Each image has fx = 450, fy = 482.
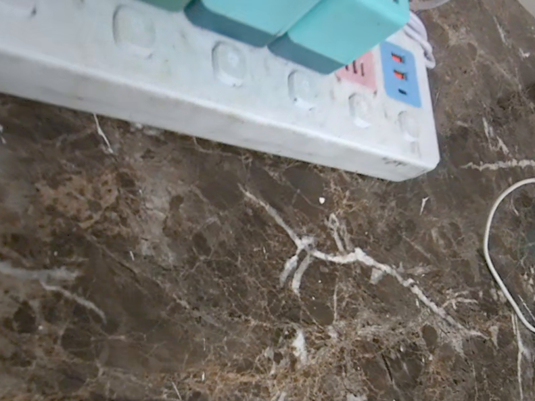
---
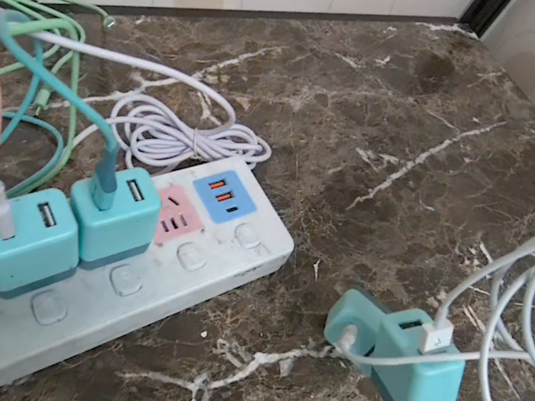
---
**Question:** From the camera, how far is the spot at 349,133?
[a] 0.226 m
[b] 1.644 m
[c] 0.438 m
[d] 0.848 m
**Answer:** c

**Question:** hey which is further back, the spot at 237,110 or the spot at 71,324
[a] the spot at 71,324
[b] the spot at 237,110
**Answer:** b

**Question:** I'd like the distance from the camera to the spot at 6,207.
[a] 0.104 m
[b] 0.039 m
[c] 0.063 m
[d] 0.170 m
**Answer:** d

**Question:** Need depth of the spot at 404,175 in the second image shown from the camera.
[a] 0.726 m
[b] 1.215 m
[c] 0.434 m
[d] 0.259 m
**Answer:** c

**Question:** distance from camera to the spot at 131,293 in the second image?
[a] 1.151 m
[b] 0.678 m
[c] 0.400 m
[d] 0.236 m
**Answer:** d

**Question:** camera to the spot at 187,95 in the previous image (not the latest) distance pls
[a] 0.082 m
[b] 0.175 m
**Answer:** b

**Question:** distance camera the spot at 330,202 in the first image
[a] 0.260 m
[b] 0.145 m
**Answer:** a

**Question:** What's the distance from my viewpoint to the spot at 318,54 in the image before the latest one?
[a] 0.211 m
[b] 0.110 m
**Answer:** a

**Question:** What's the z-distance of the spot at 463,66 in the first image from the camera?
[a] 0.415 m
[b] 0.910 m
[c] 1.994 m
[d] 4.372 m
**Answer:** a

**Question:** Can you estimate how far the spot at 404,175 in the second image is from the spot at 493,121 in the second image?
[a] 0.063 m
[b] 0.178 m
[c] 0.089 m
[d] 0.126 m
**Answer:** b

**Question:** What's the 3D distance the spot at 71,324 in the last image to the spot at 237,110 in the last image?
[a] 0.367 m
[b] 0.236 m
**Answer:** b

